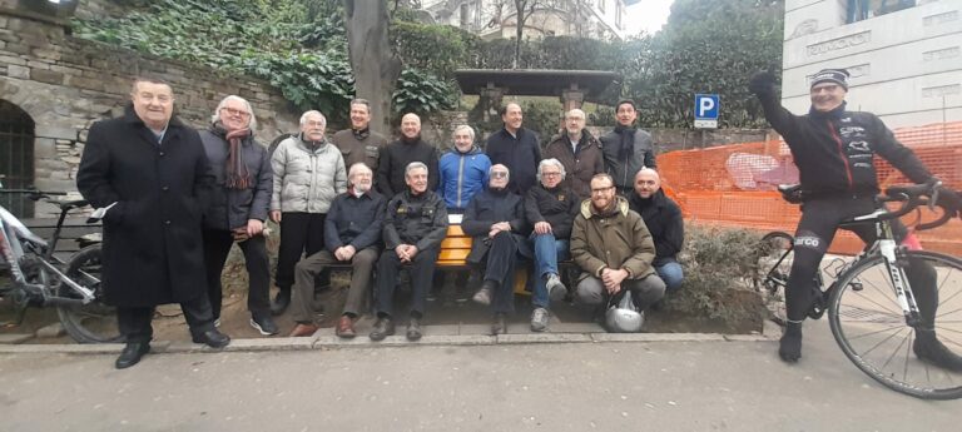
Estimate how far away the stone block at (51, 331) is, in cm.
388.8
